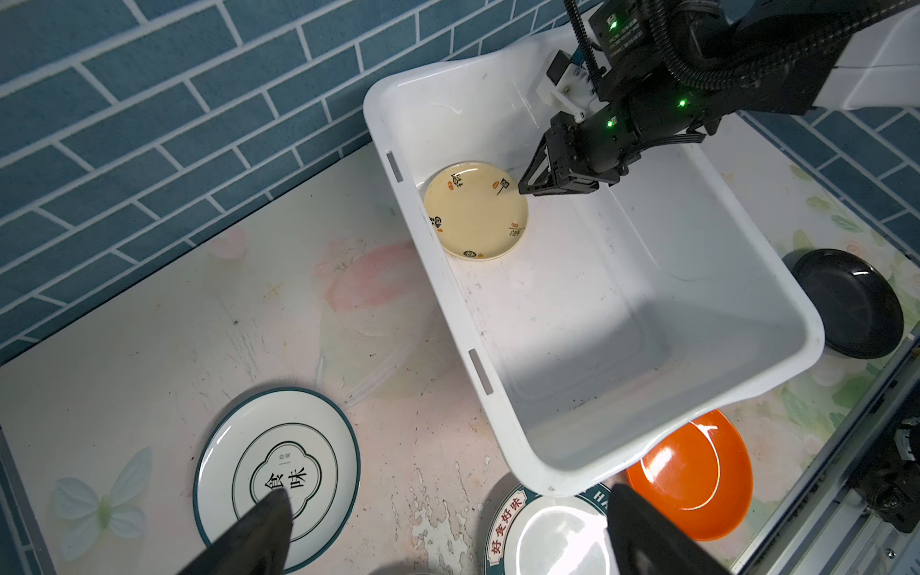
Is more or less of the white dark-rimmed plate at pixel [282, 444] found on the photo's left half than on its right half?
more

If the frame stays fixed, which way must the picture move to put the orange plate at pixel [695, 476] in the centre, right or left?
left

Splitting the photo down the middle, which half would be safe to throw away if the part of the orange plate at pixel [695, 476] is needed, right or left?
left

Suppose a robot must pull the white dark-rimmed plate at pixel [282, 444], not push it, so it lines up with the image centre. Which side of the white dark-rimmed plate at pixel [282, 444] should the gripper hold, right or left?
right

